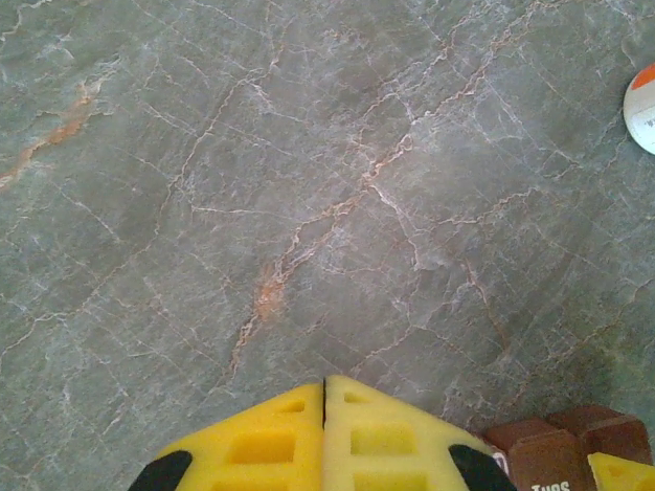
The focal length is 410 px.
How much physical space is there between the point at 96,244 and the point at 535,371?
0.606 feet

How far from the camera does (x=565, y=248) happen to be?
181mm

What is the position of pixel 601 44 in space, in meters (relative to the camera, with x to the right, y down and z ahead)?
(0.127, -0.093, 0.191)

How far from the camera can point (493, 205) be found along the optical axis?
177mm

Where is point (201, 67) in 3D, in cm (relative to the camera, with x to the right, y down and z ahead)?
(-5.0, -7.1, 16.3)

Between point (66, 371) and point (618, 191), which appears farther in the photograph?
point (618, 191)

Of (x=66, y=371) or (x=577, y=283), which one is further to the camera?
(x=577, y=283)

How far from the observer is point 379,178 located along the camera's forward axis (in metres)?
0.171

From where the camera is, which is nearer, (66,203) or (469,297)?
(66,203)

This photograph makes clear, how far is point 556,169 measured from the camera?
183 millimetres

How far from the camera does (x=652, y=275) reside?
0.610 ft

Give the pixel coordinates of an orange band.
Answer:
[651,73]

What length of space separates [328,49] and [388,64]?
0.026 m

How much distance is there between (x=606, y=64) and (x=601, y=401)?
0.153m

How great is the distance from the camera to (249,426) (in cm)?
6.8

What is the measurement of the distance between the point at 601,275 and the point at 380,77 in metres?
0.131

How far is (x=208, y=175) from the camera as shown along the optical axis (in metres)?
0.161

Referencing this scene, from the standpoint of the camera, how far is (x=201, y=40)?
6.46 inches
